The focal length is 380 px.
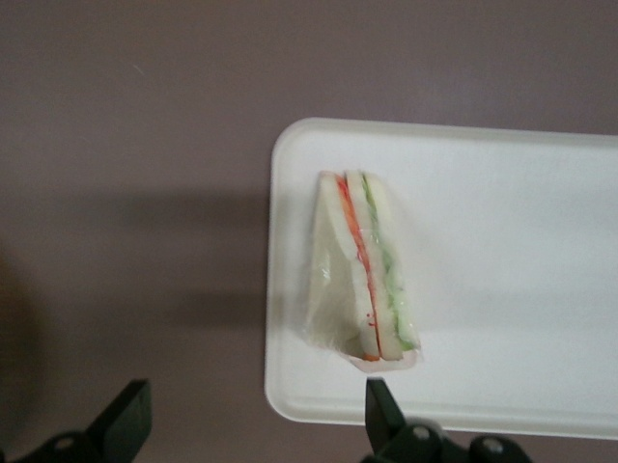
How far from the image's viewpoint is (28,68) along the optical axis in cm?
29.0

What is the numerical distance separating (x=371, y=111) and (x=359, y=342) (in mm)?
189

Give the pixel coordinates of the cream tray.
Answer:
[501,290]

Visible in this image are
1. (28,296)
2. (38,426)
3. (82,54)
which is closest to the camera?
(82,54)

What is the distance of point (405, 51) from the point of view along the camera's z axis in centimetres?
28.4

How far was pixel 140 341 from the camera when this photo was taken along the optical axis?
1.087 ft

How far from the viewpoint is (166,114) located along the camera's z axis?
295mm

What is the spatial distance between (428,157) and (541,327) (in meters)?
0.178

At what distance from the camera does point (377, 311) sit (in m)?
0.311

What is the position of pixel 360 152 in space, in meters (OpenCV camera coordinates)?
(0.039, -0.066, 0.297)

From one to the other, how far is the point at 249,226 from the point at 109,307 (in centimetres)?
14.4

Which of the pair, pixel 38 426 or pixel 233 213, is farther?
pixel 38 426

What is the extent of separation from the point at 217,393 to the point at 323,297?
0.134 m

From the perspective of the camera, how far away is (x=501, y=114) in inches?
11.46

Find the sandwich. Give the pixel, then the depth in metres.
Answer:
(361, 281), 0.309 metres

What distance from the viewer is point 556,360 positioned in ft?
1.073

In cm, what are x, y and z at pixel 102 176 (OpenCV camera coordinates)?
(-17.1, -4.9, 30.5)

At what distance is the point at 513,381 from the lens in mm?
331
